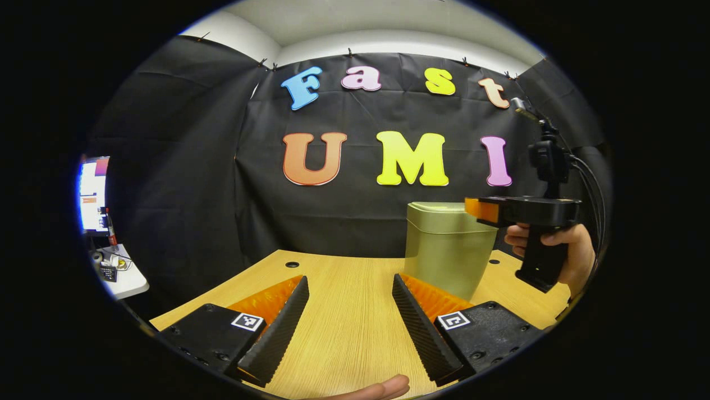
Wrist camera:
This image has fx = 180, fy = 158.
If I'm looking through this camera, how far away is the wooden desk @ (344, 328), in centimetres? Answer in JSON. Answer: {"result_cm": 26.0}
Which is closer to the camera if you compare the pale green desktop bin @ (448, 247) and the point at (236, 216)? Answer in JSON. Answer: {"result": "pale green desktop bin @ (448, 247)"}
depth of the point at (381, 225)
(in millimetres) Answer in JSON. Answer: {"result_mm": 760}
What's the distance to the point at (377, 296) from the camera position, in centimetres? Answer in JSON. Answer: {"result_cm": 38.8}
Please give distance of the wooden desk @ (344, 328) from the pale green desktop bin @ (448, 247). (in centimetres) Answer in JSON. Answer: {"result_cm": 26.4}
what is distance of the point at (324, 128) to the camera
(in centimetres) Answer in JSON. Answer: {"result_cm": 78.8}
